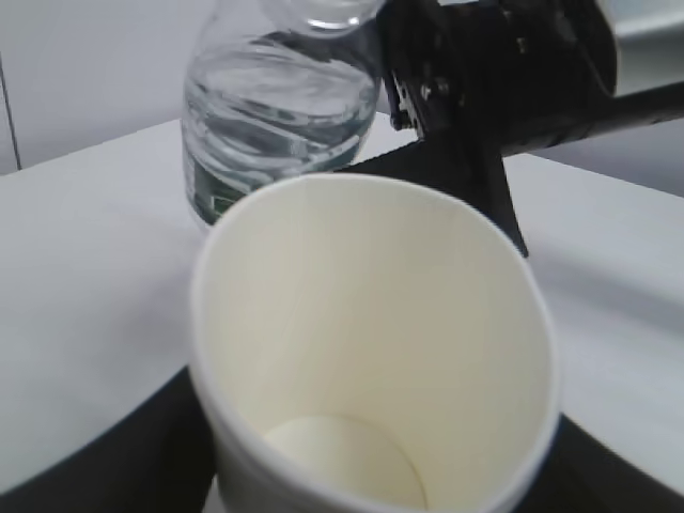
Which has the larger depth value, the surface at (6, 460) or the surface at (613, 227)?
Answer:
The surface at (613, 227)
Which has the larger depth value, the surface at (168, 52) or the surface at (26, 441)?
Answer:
The surface at (168, 52)
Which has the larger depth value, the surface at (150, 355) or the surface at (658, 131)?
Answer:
The surface at (658, 131)
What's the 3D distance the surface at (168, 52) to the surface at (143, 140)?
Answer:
0.10 m
